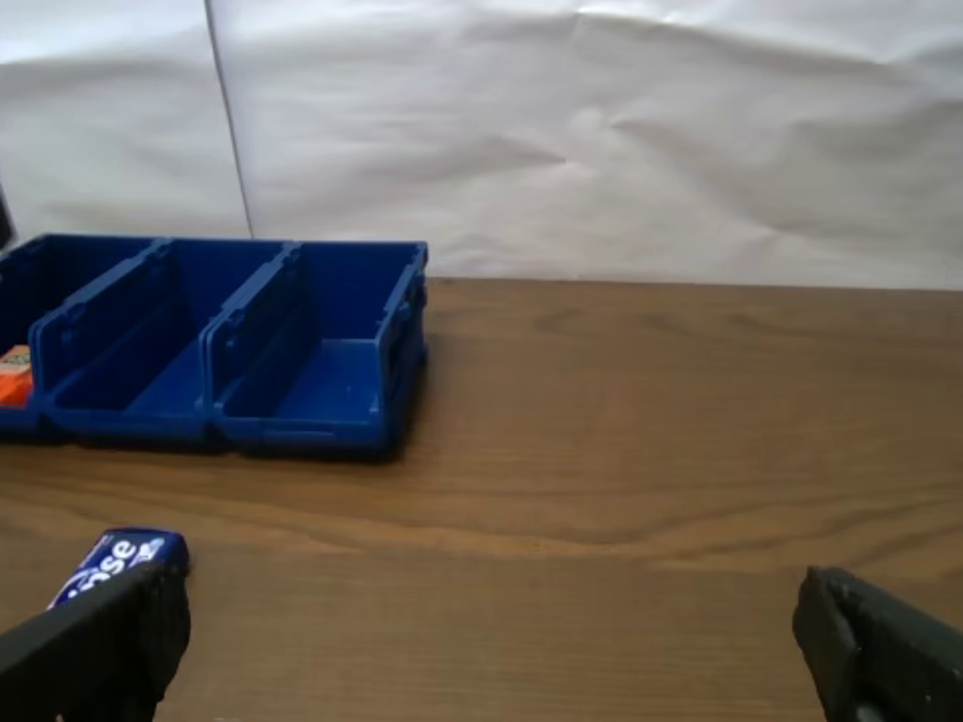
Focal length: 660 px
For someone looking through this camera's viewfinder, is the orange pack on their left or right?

Left.

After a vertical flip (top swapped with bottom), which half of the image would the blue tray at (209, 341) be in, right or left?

Left.

